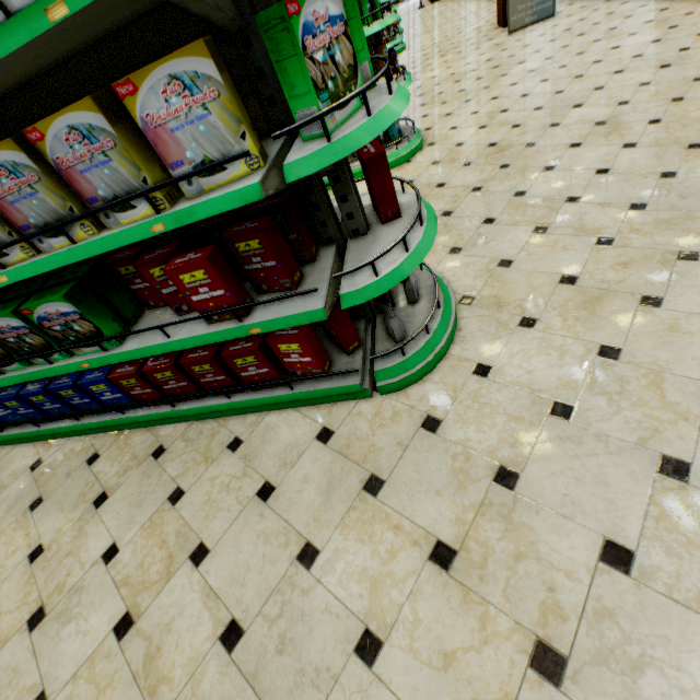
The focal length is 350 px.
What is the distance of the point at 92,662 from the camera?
5.41 feet

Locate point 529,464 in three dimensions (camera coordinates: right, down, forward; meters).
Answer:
(0.82, 0.52, 1.59)

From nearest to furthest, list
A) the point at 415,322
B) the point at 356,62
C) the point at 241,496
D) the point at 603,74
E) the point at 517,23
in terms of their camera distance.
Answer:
the point at 356,62
the point at 241,496
the point at 415,322
the point at 603,74
the point at 517,23

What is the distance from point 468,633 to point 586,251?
2323 mm

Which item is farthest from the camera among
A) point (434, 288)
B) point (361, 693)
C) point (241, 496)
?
point (434, 288)

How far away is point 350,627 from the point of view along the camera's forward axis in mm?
1408

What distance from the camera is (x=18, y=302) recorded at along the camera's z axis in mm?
1970

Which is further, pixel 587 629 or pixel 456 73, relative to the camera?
pixel 456 73

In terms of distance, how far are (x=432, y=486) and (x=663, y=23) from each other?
22.7 ft

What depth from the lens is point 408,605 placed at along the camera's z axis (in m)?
1.39

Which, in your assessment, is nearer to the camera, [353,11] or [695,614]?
[695,614]

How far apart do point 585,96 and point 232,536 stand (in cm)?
546

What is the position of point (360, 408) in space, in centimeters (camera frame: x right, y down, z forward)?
(6, 35, 211)

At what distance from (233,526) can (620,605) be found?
5.55 feet

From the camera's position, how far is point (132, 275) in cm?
204

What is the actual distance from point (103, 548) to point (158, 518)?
358mm

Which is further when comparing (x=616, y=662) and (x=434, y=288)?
(x=434, y=288)

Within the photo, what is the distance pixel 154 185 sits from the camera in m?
1.30

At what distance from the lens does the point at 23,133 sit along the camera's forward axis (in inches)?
50.3

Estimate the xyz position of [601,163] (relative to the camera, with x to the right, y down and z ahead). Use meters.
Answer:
(2.13, -1.59, 2.98)

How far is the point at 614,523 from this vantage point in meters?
1.35

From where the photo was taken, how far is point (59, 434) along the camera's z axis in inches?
113

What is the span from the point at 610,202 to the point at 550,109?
2.22 metres
